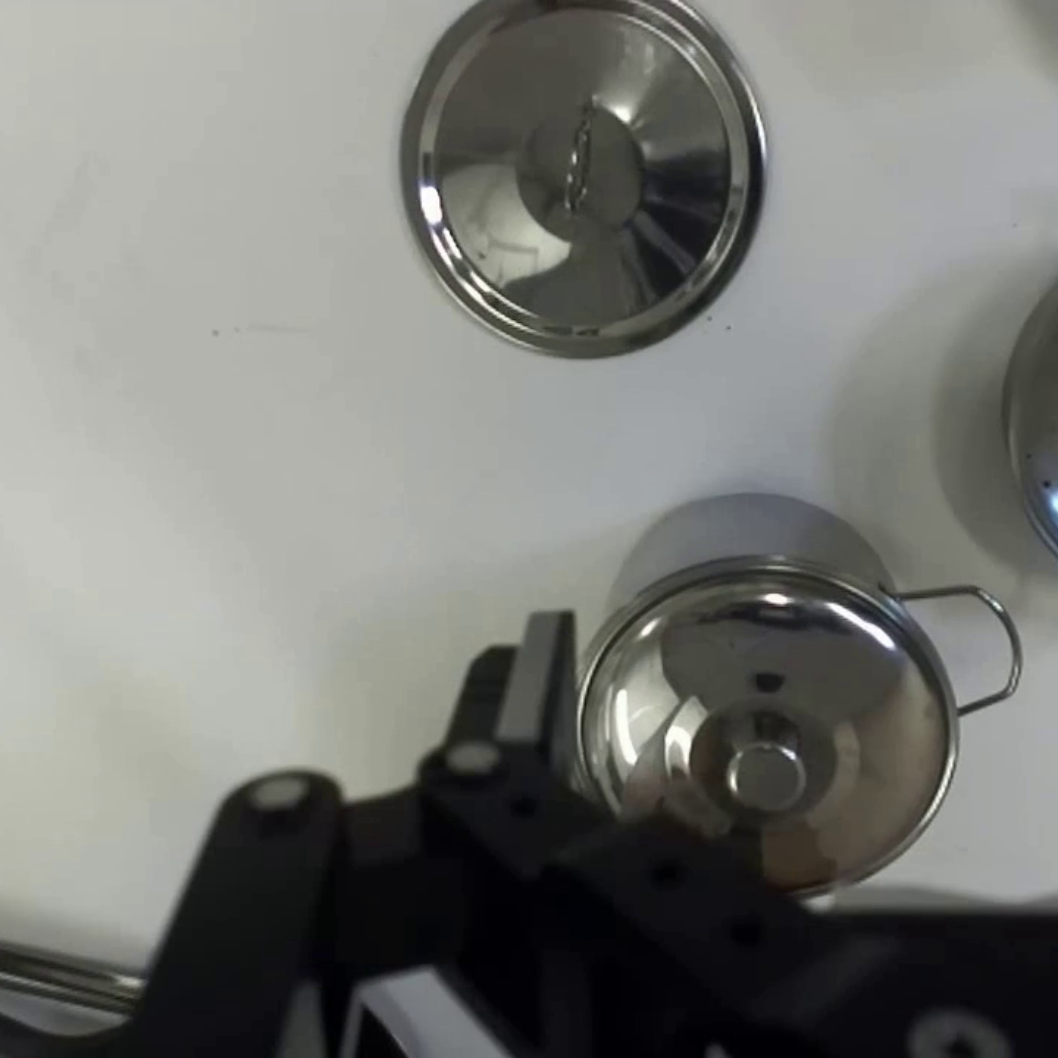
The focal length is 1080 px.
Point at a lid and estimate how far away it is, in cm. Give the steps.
Location: (811, 663)
Edge pixels: (603, 637), (942, 790)
Size in the image = sqrt((942 - 603)^2 + (790 - 637)^2) = 372 px
Physical size ≈ 9.2 cm
Distance from the camera = focal length * physical size / size in the image = 1080 * 9.2 / 372 = 26.7 cm
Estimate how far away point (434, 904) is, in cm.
11.3
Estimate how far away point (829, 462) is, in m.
0.32
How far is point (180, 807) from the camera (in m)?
0.37
